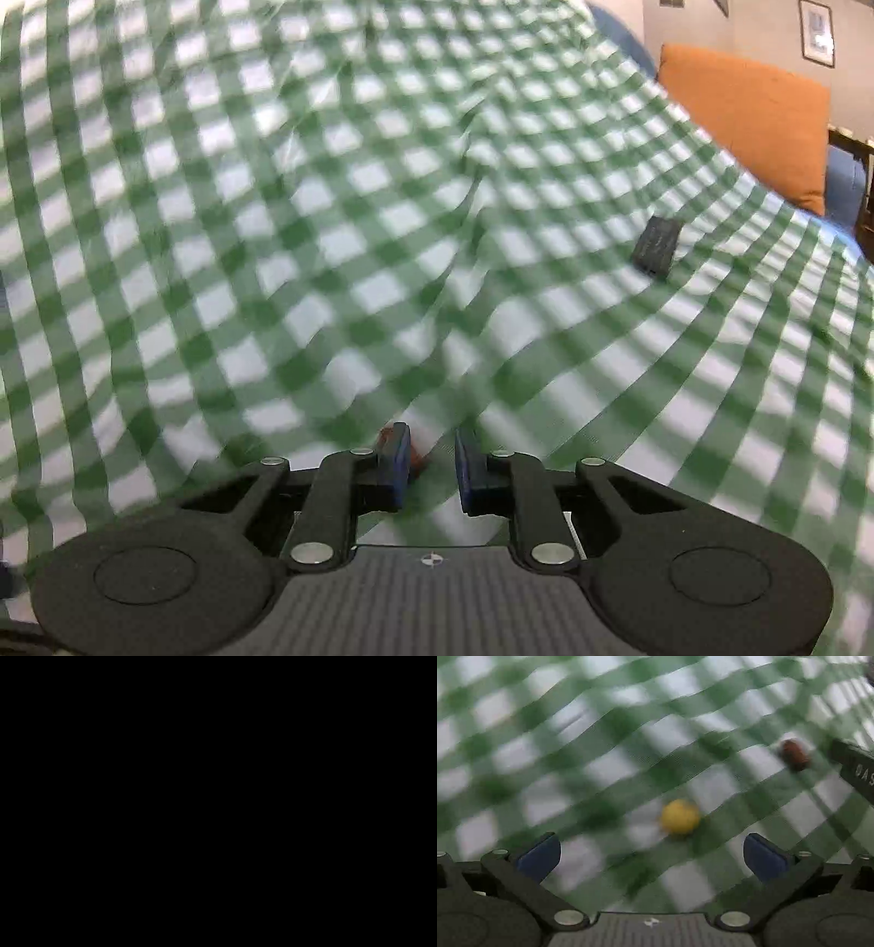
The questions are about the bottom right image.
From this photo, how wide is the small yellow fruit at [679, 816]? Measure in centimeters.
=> Approximately 2.9 cm.
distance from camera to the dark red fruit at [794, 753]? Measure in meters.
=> Somewhere near 0.243 m.
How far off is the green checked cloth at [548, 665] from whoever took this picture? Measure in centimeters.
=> About 27.1 cm from the camera.
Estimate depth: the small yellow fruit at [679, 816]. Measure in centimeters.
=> The small yellow fruit at [679, 816] sits about 20.1 cm away.
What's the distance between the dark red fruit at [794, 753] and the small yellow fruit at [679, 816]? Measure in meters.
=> It's about 0.130 m.
